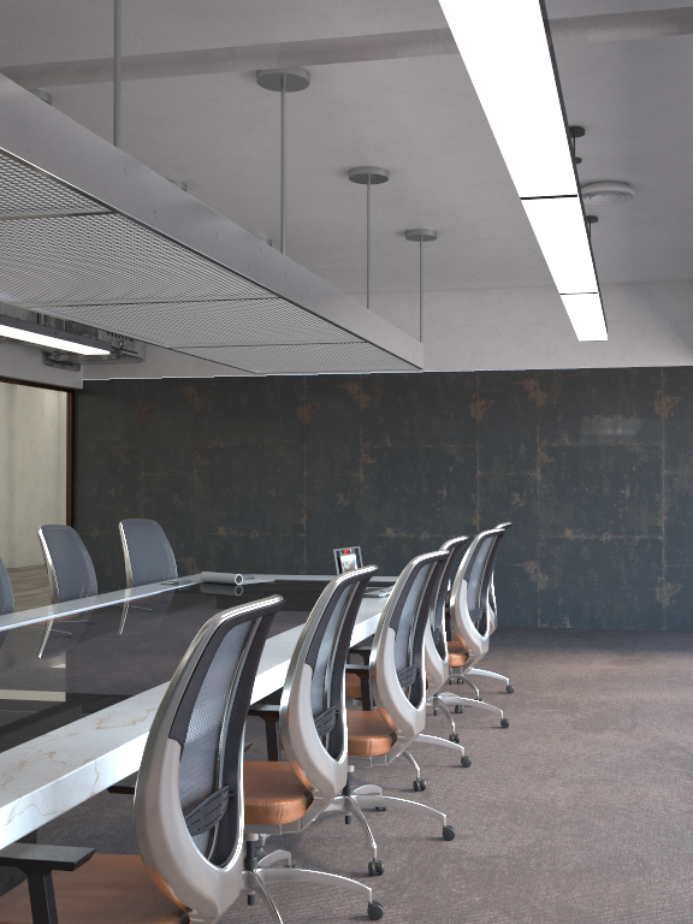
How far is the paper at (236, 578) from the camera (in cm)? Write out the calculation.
Opposite edges: (200, 577), (273, 582)
True size ≈ 50.6 cm
Apparent size = √((273 - 200)² + (582 - 577)²) = 73 px
Focal length ≈ 1070 px
Distance from the camera = focal length × true size / apparent size = 1070 × 50.6 / 73 = 741.7 cm
